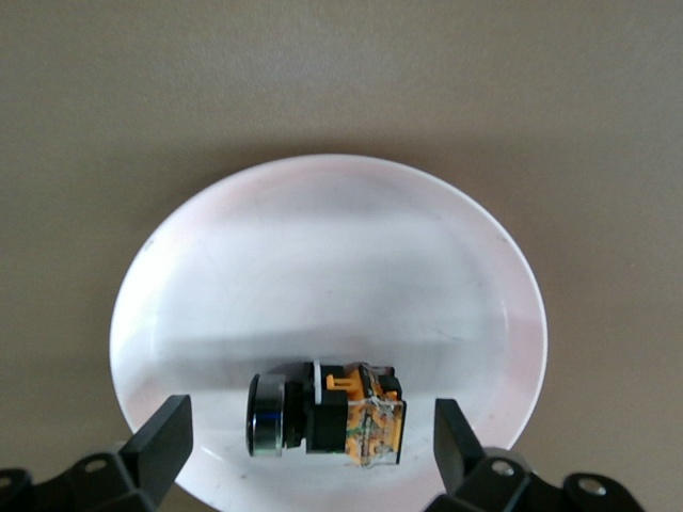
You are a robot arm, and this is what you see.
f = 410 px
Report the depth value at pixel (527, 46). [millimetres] Maybe 157 millimetres.
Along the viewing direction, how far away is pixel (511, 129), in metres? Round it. Close to 0.17 metres.
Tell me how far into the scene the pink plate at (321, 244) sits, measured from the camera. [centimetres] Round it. Depth: 18 centimetres.
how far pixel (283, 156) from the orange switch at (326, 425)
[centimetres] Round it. That's roughly 11 centimetres.
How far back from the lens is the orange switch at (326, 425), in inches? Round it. Around 7 inches.
